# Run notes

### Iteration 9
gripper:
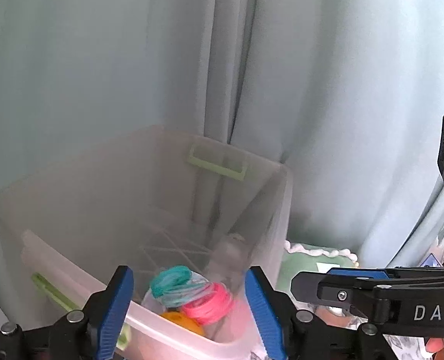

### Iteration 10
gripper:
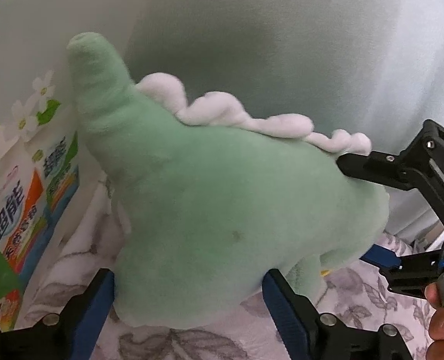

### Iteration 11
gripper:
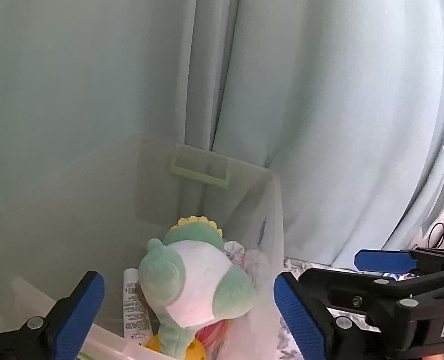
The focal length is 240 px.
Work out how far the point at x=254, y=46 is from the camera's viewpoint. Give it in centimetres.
Around 42.3 cm
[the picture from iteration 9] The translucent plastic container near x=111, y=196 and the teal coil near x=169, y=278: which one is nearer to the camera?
The teal coil
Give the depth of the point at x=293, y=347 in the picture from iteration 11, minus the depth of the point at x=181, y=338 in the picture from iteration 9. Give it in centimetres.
17.4 cm
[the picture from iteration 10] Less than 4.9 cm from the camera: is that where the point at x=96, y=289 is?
No
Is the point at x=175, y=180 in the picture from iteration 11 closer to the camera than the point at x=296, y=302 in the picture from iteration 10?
No
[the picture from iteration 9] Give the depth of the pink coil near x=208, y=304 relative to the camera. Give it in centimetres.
Around 28.4 cm
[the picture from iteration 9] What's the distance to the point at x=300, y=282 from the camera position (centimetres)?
Around 13.8 cm
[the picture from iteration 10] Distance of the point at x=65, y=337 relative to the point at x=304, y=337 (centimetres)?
Around 8.2 cm
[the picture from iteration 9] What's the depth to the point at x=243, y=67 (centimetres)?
Around 45.1 cm
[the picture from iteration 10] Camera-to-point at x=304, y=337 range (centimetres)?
Around 6.4 cm
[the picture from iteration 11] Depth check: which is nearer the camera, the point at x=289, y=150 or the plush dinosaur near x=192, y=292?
The plush dinosaur near x=192, y=292
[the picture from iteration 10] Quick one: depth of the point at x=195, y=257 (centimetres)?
Around 10.1 cm
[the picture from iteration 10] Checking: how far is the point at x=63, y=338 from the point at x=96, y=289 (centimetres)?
Around 3.0 cm
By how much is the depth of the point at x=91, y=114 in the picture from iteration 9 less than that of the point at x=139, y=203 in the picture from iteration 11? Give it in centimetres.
17.3 cm
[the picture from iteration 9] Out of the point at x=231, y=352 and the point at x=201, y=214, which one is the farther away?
The point at x=201, y=214
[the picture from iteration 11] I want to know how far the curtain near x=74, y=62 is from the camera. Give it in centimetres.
Around 21.3 cm
